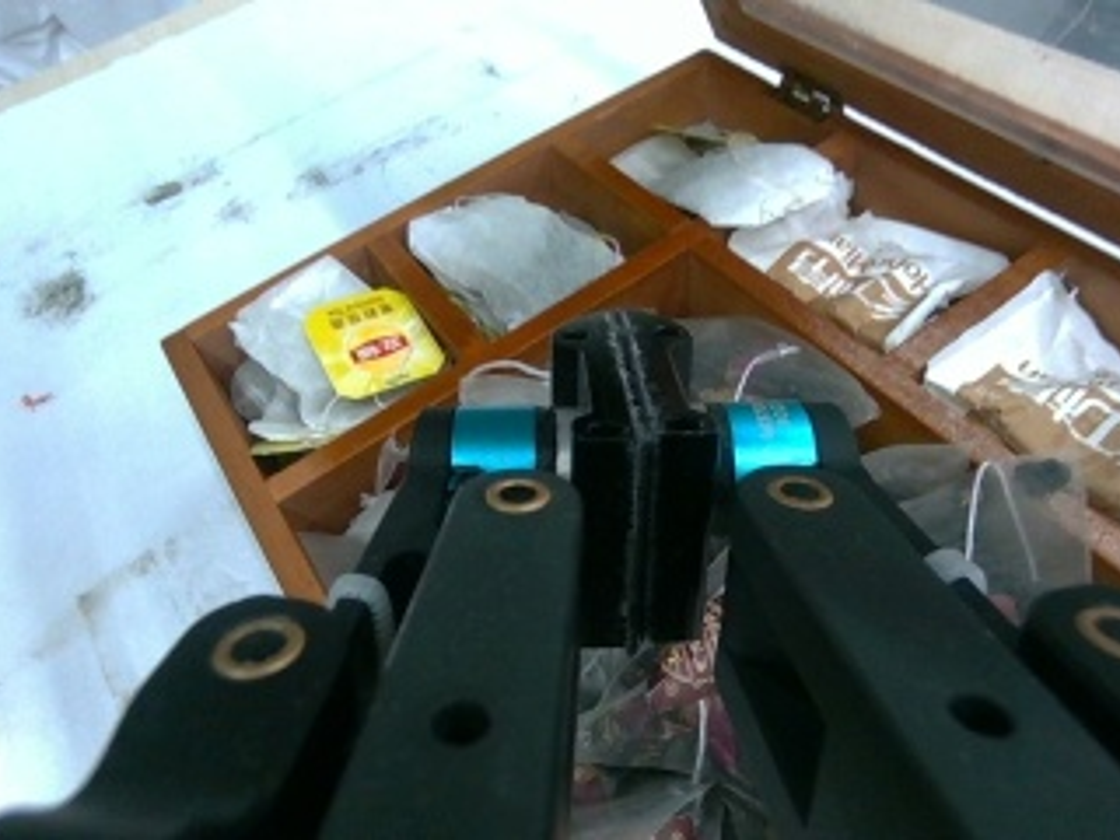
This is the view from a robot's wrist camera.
### Determine the bigger item in real life: the yellow tag at (369, 337) or the tea bag at (512, 253).
1) the yellow tag
2) the tea bag
2

### In the image, to move the lid at (1041, 89) to the yellow tag at (369, 337), is the direction down or up?
1) down
2) up
1

### choose left or right: which way must the lid at (1041, 89) move to be horizontally centred in the image?
1) right
2) left
2

### Toward the yellow tag at (369, 337): must the box at (684, 278) shift left or right in the frame?
1) right
2) left
2

### Which horizontal direction in the frame leads the tea bag at (512, 253) to the lid at (1041, 89)?
1) right
2) left
1

### Moving the lid at (1041, 89) toward the box at (684, 278): up or down, as seen in the picture?
1) down
2) up
1

### With the tea bag at (512, 253) as the fixed target, is the lid at (1041, 89) moved down or up in the image?
1) down
2) up
1

